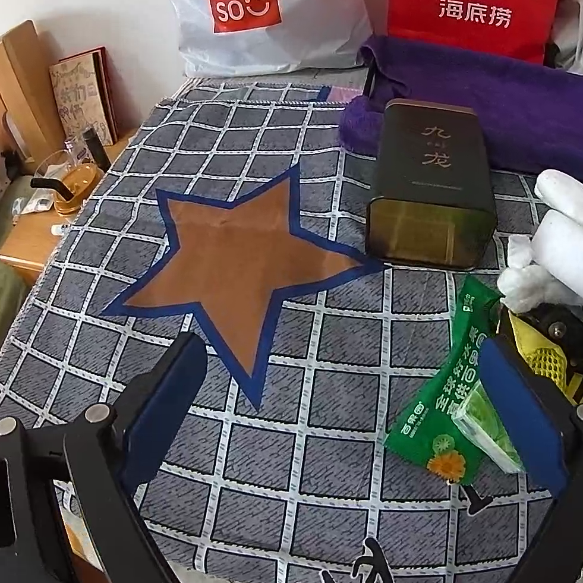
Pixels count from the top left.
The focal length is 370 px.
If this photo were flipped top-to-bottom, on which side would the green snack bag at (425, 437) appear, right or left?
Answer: right
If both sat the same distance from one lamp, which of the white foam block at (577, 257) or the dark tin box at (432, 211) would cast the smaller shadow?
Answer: the white foam block
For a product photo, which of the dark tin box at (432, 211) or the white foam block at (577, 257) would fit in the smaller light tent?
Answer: the white foam block
